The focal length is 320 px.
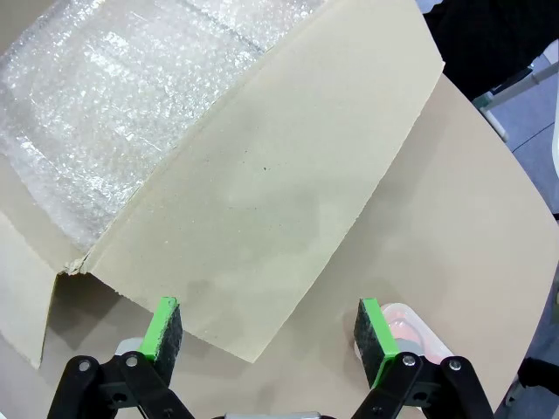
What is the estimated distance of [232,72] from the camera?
0.798 feet

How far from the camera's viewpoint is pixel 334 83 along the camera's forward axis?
0.183 m

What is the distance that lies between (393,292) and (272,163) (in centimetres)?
16.8

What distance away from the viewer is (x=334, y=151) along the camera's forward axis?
7.75 inches

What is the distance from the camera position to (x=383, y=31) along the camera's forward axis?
19.9 centimetres

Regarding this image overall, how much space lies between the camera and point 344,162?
204 mm

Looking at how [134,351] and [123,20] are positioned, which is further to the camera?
[123,20]

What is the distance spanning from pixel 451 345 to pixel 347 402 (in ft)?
0.398

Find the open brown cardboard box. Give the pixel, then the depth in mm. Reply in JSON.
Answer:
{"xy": [263, 200], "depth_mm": 177}

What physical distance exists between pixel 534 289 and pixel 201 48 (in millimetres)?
460

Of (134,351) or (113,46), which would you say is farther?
(113,46)

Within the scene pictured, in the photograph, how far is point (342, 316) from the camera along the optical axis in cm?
25.2

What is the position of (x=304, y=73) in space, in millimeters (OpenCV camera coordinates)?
(14, -82, 171)

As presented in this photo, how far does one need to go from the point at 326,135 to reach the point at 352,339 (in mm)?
169

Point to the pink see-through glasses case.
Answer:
(410, 326)

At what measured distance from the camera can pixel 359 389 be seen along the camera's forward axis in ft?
0.818

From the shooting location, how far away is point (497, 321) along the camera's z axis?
285 mm

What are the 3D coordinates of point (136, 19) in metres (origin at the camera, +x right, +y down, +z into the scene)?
(-0.132, -0.181, 0.232)

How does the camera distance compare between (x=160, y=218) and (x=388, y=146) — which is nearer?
(x=160, y=218)
